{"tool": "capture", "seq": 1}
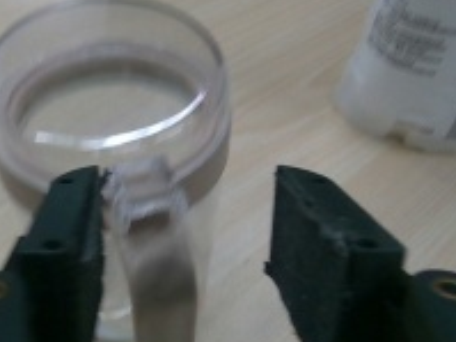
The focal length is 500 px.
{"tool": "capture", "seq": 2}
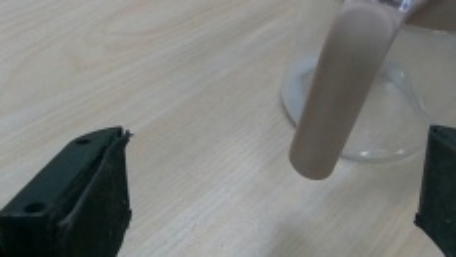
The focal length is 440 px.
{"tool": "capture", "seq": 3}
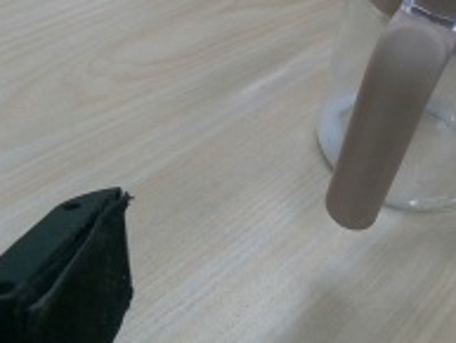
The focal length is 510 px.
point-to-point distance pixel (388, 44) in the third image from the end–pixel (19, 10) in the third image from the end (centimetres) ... 27.8
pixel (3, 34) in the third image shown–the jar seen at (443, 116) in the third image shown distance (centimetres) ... 20.9
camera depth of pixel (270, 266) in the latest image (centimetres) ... 17.9
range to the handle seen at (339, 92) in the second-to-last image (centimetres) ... 13.2
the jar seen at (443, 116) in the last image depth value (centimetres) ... 15.9
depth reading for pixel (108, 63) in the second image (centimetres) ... 22.9
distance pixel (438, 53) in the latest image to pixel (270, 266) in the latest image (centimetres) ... 9.3
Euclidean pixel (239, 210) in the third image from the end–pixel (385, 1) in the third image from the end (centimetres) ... 12.3
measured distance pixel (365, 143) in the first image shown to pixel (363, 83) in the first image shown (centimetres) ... 3.6
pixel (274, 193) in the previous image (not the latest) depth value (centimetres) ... 18.5
